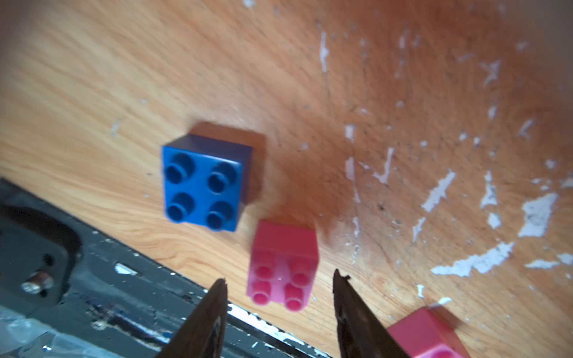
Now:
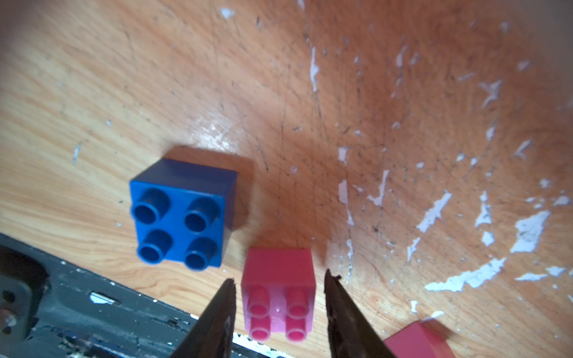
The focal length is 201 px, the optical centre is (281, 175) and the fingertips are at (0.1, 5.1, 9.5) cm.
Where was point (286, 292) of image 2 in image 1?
[290, 263]
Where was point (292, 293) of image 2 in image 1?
[295, 264]
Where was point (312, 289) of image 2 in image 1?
[314, 263]
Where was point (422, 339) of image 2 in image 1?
[430, 328]
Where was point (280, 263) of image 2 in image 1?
[288, 235]
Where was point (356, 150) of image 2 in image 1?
[362, 128]
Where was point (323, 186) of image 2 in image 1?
[331, 163]
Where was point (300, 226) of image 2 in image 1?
[309, 202]
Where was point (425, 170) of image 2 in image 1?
[429, 148]
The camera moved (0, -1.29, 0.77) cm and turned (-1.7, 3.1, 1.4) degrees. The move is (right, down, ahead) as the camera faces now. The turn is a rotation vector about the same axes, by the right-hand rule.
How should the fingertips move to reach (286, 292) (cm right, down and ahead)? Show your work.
Same point in image 1: (290, 263)
Lens distortion: small
With the camera's turn undone = (290, 263) rotated by (1.7, -3.1, -1.4) degrees = (281, 256)
Shift in y = 256 - 292 = -36 px
Pixels from centre = 256 - 175 = 81 px
Depth = (focal length × move down - pixels from centre × move ahead) / shift = (201 × (-1.29) - 81 × 0.77) / (-36) = (-259.29 - 62.37) / (-36) = -321.66 / (-36) = 8.9 cm
Right of the camera ≈ 0.2 cm
Down from the camera ≈ 4.9 cm
Offset = (right, down, depth) - fingertips = (0.2, 4.9, 8.9) - (0.1, 5.1, 9.5) = (0.1, -0.2, -0.6) cm
Is that point where the fingertips would close? yes
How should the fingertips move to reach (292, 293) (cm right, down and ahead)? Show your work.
Same point in image 1: (295, 264)
Lens distortion: small
With the camera's turn undone = (295, 264) rotated by (1.7, -3.1, -1.4) degrees = (286, 257)
Shift in y = 257 - 293 = -36 px
Pixels from centre = 257 - 175 = 82 px
Depth = (focal length × move down - pixels from centre × move ahead) / shift = (201 × (-1.29) - 82 × 0.77) / (-36) = (-259.29 - 63.14) / (-36) = -322.43 / (-36) = 9.0 cm
Right of the camera ≈ 0.5 cm
Down from the camera ≈ 4.9 cm
Offset = (right, down, depth) - fingertips = (0.5, 4.9, 9.0) - (0.1, 5.1, 9.5) = (0.4, -0.2, -0.5) cm
Is that point where the fingertips would close? yes
